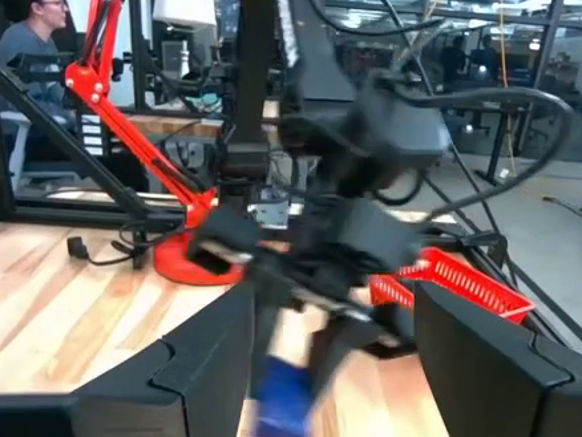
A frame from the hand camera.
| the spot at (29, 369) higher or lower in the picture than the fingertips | Lower |
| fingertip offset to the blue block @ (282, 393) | Left: 2 centimeters, down: 13 centimeters and forward: 12 centimeters |
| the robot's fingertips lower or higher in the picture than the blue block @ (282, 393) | Higher |
